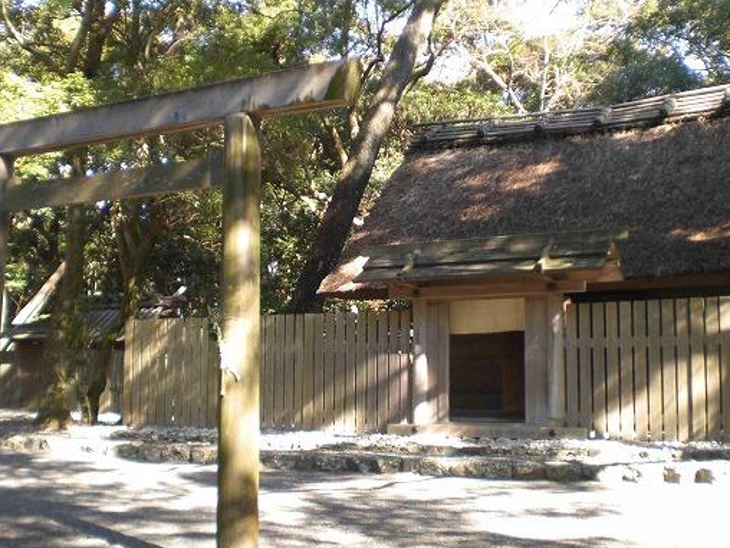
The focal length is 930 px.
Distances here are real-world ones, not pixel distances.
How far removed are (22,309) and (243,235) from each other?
81.3 ft

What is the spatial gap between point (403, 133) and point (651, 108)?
11.2m

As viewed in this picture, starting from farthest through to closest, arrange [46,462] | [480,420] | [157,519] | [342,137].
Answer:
[342,137], [480,420], [46,462], [157,519]

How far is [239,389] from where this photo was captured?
5597 mm

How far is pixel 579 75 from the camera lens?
31365 mm

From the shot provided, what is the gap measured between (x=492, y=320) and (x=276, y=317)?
3.43 metres

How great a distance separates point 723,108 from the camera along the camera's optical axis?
51.9ft

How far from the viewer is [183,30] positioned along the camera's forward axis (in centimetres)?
1694

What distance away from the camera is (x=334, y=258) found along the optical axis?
59.4 feet

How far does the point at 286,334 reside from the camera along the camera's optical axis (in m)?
14.8

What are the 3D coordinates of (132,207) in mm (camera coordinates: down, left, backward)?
(-1234, 4332, -17302)

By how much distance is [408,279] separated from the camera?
1315 cm

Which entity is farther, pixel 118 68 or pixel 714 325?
pixel 118 68

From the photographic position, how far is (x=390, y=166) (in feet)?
86.5

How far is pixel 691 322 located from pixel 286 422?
6.27 m

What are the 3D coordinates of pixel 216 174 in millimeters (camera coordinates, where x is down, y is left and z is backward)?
(-643, 964, -6023)

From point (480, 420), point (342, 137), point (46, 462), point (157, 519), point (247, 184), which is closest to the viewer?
point (247, 184)

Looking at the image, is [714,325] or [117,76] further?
[117,76]

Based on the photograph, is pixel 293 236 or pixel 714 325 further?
pixel 293 236

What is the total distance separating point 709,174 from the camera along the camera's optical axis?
14601mm

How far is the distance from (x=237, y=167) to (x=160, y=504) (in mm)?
3956

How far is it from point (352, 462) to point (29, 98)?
7.01 metres

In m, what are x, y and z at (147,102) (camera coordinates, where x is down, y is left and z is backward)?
(-1.19, 1.51, -6.44)
